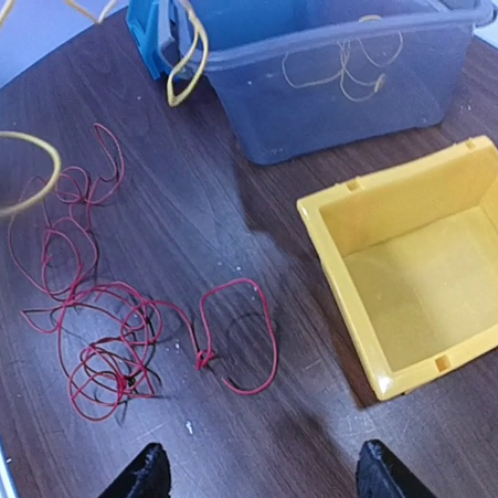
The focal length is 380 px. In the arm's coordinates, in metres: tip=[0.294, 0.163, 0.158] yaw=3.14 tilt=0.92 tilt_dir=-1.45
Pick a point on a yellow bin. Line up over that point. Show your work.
Yellow bin: at (445, 265)
Where the gripper would land: (302, 453)
Gap right in the image ≈ 0.116 m
Gap up in the image ≈ 0.121 m
Image right, in the arm's axes = (cos(yaw), sin(yaw)) = (cos(3.14), sin(3.14)) = (-1.000, 0.002)
Image up, in the arm's axes = (-sin(yaw), cos(yaw)) = (-0.002, -1.000)
Move = gap right × image right + gap up × image up = 0.116 × (-1.000, 0.002) + 0.121 × (-0.002, -1.000) = (-0.116, -0.121) m
New position = tip + move = (0.294, 0.163) + (-0.116, -0.121) = (0.178, 0.042) m
Distance to move = √((-0.116)² + (-0.121)²) = 0.168 m
Already lined up (within 0.02 m)? 0.168 ≥ 0.02, so no
